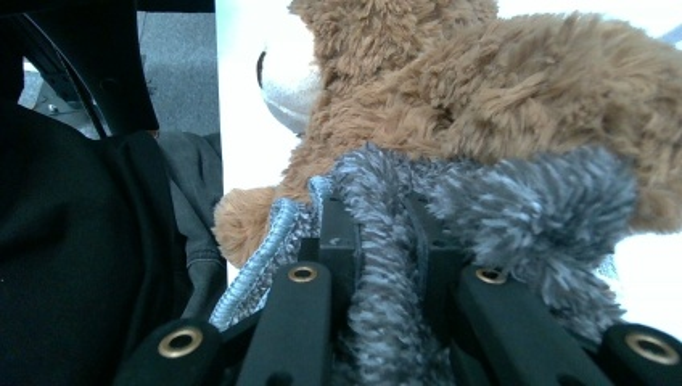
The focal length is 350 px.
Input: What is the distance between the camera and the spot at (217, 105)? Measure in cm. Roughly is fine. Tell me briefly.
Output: The spot at (217, 105) appears at a camera distance of 121 cm.
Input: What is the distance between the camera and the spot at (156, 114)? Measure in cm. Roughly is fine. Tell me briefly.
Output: The spot at (156, 114) appears at a camera distance of 120 cm.
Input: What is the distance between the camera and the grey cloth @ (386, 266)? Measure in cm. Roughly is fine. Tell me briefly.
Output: The grey cloth @ (386, 266) appears at a camera distance of 8 cm.
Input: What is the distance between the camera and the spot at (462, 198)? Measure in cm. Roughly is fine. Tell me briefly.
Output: The spot at (462, 198) appears at a camera distance of 9 cm.
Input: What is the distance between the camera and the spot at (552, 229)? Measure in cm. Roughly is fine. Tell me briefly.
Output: The spot at (552, 229) appears at a camera distance of 8 cm.
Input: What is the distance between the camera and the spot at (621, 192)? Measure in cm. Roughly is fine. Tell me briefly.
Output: The spot at (621, 192) appears at a camera distance of 8 cm.
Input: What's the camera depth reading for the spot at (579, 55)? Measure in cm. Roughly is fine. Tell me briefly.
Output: From the lens, the spot at (579, 55) is about 9 cm away.
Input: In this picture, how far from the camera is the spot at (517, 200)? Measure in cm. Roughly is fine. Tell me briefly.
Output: In camera coordinates, the spot at (517, 200) has a depth of 8 cm.
